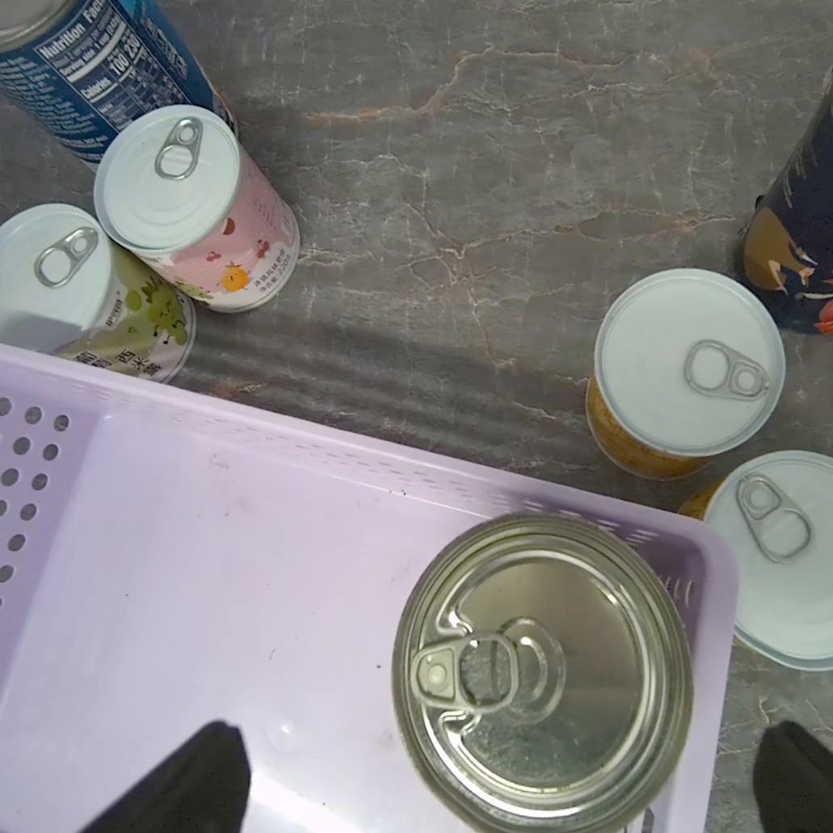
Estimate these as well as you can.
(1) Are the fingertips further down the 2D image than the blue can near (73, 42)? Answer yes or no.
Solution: yes
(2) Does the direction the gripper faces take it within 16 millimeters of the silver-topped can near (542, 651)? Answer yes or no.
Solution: no
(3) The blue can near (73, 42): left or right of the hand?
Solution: left
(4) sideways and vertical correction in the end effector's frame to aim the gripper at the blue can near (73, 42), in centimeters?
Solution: 18 centimeters left, then 13 centimeters up
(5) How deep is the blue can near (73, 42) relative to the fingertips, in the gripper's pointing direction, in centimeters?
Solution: roughly 21 centimeters
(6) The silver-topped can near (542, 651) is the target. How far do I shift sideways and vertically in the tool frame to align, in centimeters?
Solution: 1 centimeter right, 3 centimeters down
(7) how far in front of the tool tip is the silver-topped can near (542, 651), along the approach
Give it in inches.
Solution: roughly 2 inches
